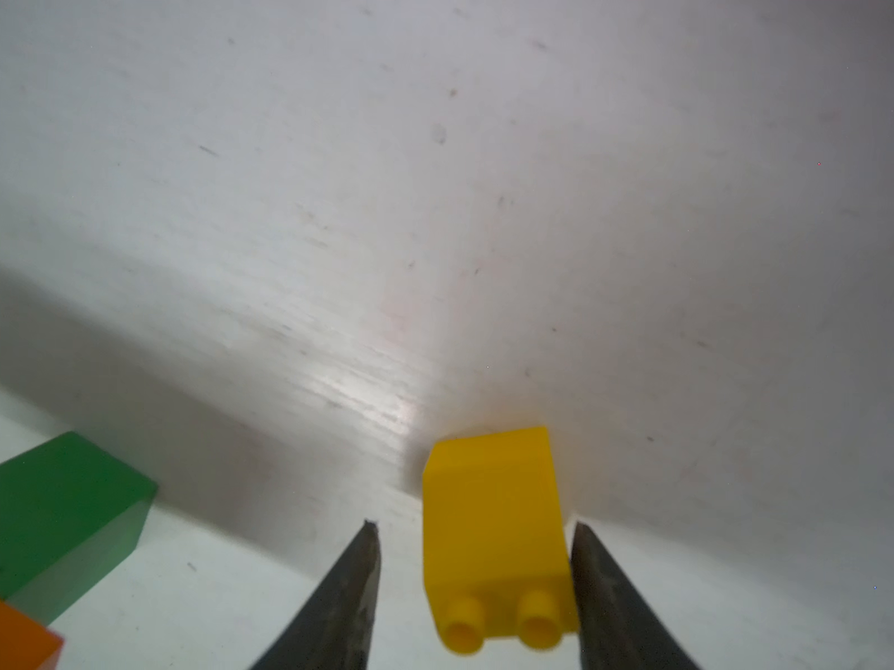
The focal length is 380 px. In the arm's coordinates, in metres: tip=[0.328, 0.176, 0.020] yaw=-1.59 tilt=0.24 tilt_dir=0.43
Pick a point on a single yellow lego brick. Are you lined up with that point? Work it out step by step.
Single yellow lego brick: at (491, 522)
Where the gripper would land: (469, 547)
Error right in the picture ≈ 0.006 m
Error up in the picture ≈ 0.016 m
Picture right, in the arm's axes = (cos(yaw), sin(yaw)) = (cos(-1.59), sin(-1.59)) = (-0.019, -1.000)
Picture up, in the arm's axes = (-sin(yaw), cos(yaw)) = (1.000, -0.019)
Move = error right × picture right + error up × picture up = 0.006 × (-0.019, -1.000) + 0.016 × (1.000, -0.019) = (0.016, -0.006) m
New position = tip + move = (0.328, 0.176) + (0.016, -0.006) = (0.344, 0.170) m
Distance to move = √(0.016² + (-0.006)²) = 0.017 m
Lined up (within 0.02 m)? 0.017 < 0.02, so yes
